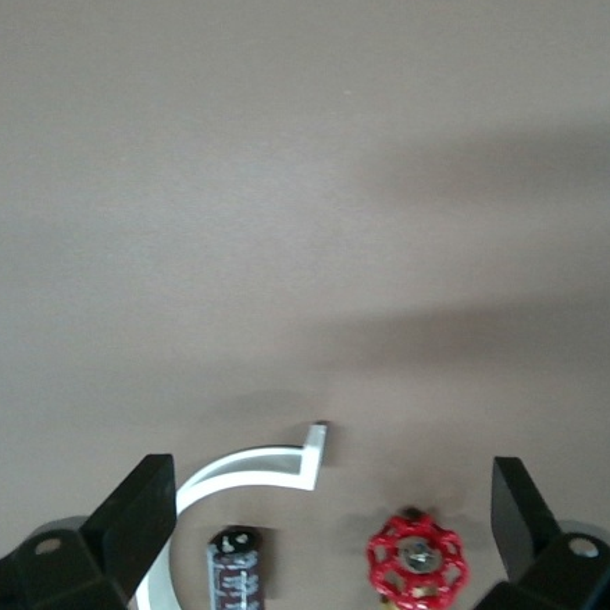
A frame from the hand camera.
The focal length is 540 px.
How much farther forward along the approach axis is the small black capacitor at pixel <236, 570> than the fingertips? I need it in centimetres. Around 11.3cm forward.
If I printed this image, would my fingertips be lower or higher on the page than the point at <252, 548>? The fingertips are higher in the image.
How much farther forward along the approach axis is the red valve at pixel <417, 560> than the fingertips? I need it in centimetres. Around 9.6cm forward.
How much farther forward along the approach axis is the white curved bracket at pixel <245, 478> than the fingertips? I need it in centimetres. Around 10.9cm forward.
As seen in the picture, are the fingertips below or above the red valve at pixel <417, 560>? The fingertips appear above the red valve at pixel <417, 560> in the picture.
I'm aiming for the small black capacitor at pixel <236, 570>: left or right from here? Going by the photo, left.
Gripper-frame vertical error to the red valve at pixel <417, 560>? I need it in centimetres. The up/down offset of the red valve at pixel <417, 560> from the tool axis, in the gripper's own frame, is 8.6cm down.
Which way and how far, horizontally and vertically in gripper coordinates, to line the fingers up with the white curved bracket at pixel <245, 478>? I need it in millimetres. Move the gripper 53mm to the left and 49mm down.
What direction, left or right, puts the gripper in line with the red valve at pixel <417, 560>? Confirmed: right.
